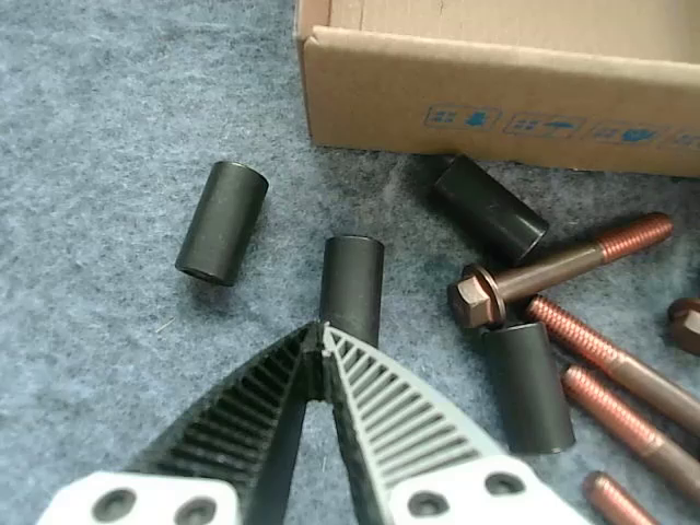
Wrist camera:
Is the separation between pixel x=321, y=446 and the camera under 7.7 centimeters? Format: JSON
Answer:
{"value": false}
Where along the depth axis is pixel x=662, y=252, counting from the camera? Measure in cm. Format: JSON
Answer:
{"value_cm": 15.7}
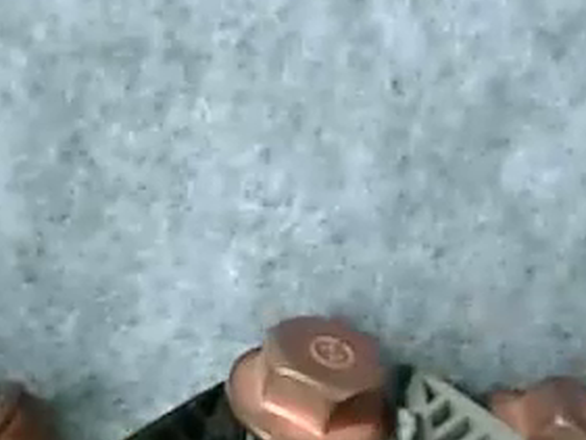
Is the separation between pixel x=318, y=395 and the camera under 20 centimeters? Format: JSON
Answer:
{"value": true}
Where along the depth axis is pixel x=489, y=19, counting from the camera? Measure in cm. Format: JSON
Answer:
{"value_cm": 10.2}
